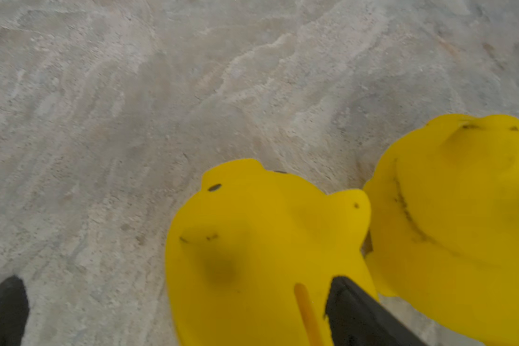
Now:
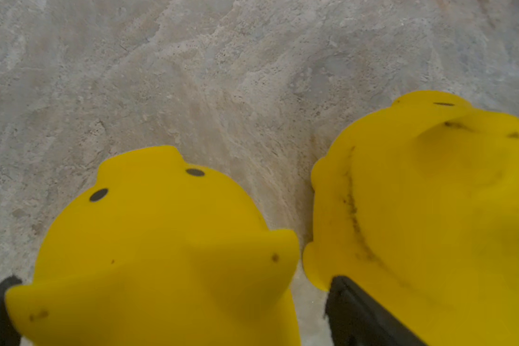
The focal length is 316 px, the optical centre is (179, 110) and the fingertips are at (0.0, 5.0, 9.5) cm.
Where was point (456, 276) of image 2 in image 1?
[494, 240]
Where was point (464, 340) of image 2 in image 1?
[511, 292]
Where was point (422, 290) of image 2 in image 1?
[470, 255]
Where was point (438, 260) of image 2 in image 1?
[477, 230]
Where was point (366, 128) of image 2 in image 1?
[404, 144]
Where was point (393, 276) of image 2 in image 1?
[444, 249]
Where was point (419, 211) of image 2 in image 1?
[456, 195]
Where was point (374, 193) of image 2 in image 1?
[419, 188]
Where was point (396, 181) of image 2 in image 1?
[434, 176]
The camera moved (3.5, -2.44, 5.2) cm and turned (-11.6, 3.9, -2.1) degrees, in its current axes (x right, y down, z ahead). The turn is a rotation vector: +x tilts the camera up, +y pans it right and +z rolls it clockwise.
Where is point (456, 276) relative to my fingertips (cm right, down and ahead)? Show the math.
Same point in image 1: (494, 240)
Lens distortion: small
With the camera's turn undone = (494, 240) rotated by (11.6, -3.9, 2.1) degrees = (434, 174)
Parallax in y = 174 - 276 = -102 px
Pixels from centre = 174 - 110 = 64 px
Depth = (focal length * move down - pixels from centre * move ahead) / parallax = (316 * (-2.44) - 64 * 5.2) / (-102) = (-771.04 - 332.8) / (-102) = -1103.84 / (-102) = 10.8 cm
Right of the camera ~ 9.5 cm
Down from the camera ~ 5.3 cm
From the fingertips = (right, down, depth) - fingertips = (9.5, 5.3, 10.8) - (0.0, 5.0, 9.5) = (9.5, 0.3, 1.3) cm
If I closed now, would that point be between the fingertips? no
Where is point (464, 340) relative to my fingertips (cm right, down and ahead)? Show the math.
Same point in image 1: (511, 292)
Lens distortion: small
With the camera's turn undone = (511, 292) rotated by (11.6, -3.9, 2.1) degrees = (439, 216)
Parallax in y = 216 - 340 = -124 px
Pixels from centre = 216 - 110 = 106 px
Depth = (focal length * move down - pixels from centre * move ahead) / parallax = (316 * (-2.44) - 106 * 5.2) / (-124) = (-771.04 - 551.2) / (-124) = -1322.24 / (-124) = 10.7 cm
Right of the camera ~ 9.7 cm
Down from the camera ~ 7.3 cm
From the fingertips = (right, down, depth) - fingertips = (9.7, 7.3, 10.7) - (0.0, 5.0, 9.5) = (9.7, 2.3, 1.2) cm
If I closed now, would that point be between the fingertips? no
